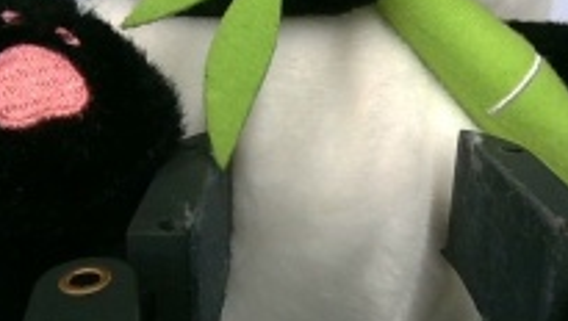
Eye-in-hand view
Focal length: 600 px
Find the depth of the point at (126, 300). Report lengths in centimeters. 6.5
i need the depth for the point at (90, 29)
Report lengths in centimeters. 8.6
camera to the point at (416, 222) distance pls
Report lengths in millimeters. 102
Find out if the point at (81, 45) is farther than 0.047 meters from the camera yes
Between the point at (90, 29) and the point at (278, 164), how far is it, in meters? 0.035
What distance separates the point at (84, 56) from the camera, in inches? 3.3
